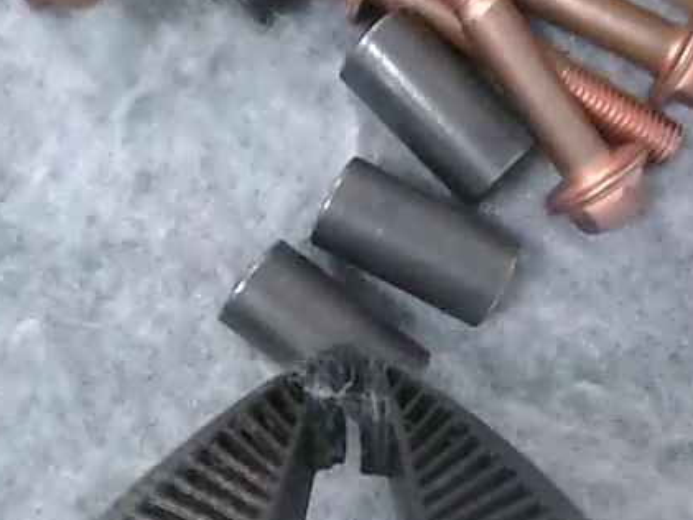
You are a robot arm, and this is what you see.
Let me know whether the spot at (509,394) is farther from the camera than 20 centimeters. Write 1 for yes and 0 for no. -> 0
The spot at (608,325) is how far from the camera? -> Roughly 14.3 centimeters.
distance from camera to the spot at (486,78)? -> About 14.2 centimeters.
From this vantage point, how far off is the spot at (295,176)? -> Looks like 14.7 centimeters.
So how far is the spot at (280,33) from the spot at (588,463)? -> Around 10.4 centimeters.
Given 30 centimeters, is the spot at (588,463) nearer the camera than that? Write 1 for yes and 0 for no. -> 1
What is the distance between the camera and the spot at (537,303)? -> Maybe 14.4 centimeters.
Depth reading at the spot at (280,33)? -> That's 15.0 centimeters.
